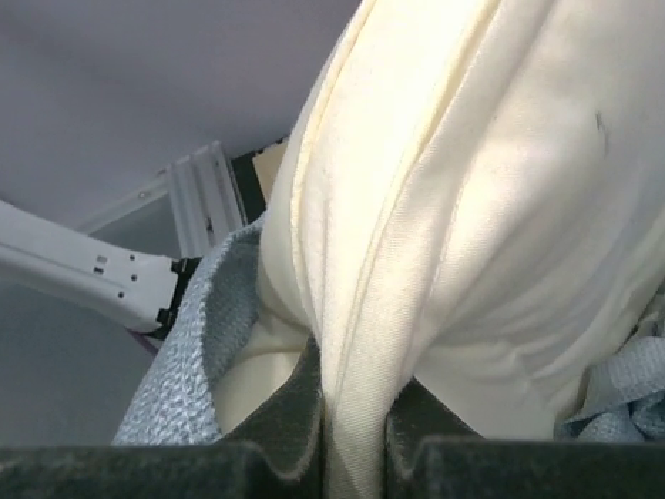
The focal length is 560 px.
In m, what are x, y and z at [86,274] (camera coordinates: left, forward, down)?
(0.198, 0.458, 0.020)

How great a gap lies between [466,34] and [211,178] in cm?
70.5

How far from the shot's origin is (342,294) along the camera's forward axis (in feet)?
0.319

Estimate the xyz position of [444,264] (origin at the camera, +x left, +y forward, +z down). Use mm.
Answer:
(-19, 96, 3)

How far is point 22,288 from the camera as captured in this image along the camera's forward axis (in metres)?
0.814

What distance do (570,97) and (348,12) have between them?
620mm

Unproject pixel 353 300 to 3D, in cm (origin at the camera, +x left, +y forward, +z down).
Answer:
(-0.4, 9.5, 0.9)

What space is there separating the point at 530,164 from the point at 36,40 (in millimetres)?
636

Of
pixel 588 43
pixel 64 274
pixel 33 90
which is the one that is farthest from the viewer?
pixel 33 90

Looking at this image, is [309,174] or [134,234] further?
[134,234]

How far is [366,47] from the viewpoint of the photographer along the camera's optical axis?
11.3 centimetres

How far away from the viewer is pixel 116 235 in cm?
79.9

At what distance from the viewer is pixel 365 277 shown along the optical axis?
0.308 ft

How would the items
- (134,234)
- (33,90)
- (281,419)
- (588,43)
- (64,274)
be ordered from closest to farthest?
(281,419) → (588,43) → (64,274) → (33,90) → (134,234)

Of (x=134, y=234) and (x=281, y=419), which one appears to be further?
(x=134, y=234)

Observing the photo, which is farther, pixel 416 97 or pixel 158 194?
pixel 158 194

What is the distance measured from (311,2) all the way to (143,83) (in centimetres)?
21.8

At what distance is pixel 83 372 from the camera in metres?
0.705

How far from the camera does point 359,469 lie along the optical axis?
0.084 metres

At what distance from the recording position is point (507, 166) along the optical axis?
100 millimetres

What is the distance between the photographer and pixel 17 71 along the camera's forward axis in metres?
0.619

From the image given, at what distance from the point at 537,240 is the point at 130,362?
658 mm

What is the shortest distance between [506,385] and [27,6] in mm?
603
